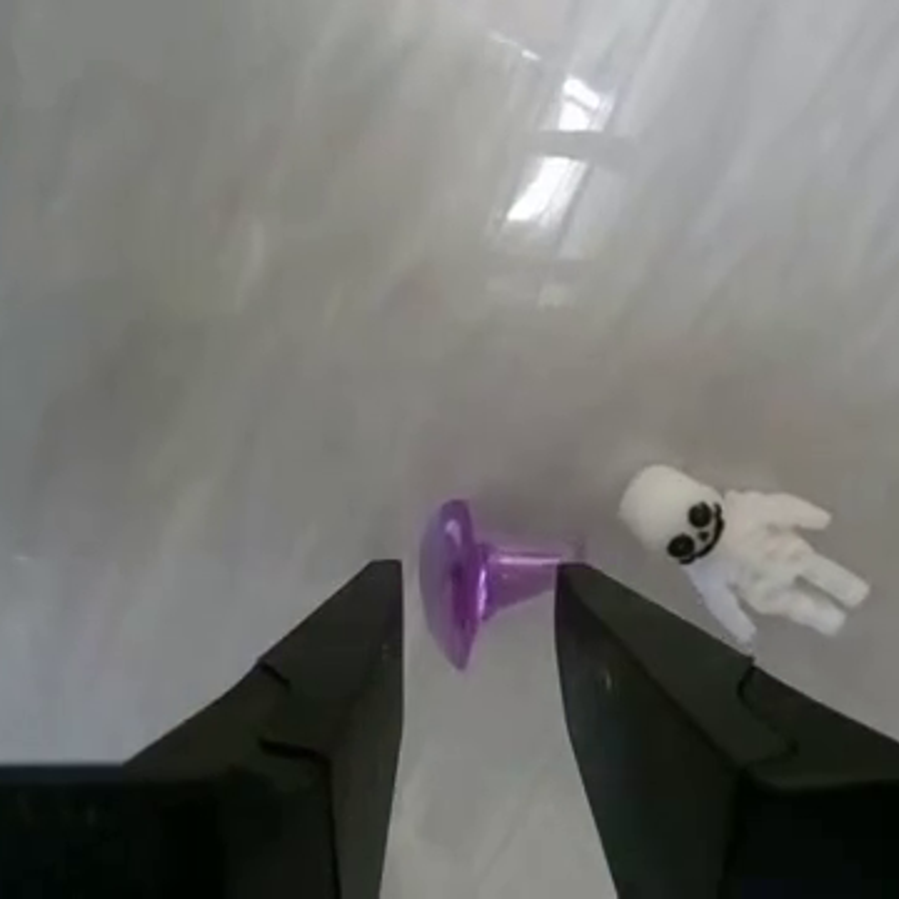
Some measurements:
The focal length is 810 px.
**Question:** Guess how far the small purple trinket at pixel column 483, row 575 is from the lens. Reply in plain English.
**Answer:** Along the camera's viewing axis, the small purple trinket at pixel column 483, row 575 is 11.3cm out.

